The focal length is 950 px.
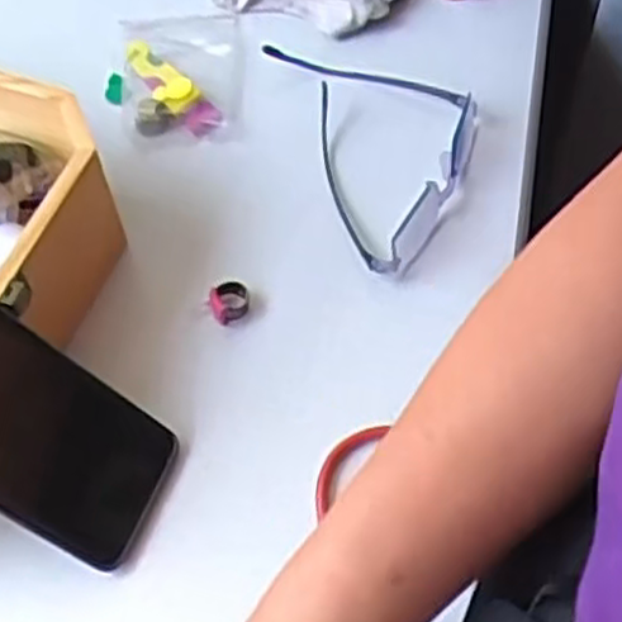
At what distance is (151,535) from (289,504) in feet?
0.234

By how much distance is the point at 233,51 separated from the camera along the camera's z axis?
641 millimetres

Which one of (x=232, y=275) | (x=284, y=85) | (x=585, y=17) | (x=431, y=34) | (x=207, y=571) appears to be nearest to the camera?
(x=207, y=571)

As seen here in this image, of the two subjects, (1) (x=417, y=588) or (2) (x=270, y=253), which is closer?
(1) (x=417, y=588)

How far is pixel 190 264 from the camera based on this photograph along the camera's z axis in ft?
1.808

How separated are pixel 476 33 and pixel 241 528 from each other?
428mm

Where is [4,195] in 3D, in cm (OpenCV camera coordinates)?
(-16.7, -6.3, 52.7)

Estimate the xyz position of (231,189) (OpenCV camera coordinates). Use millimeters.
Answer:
(-49, -75, 592)

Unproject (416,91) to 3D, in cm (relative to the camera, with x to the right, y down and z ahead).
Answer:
(6.9, -14.3, 61.8)

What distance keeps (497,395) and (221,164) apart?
1.119 feet

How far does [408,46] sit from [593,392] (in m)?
0.444

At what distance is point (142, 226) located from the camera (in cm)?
56.2

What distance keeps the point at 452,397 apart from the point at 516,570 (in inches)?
3.18

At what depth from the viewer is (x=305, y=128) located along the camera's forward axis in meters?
0.605

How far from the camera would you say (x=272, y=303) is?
54.2cm

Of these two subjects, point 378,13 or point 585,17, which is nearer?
point 378,13

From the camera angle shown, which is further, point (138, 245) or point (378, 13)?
point (378, 13)

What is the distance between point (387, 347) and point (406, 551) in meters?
0.234

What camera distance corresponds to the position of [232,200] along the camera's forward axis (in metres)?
0.586

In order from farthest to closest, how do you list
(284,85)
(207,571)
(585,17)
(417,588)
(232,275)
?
(585,17) → (284,85) → (232,275) → (207,571) → (417,588)

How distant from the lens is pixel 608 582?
0.275 m

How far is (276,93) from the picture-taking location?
627 mm

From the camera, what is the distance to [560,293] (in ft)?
1.016
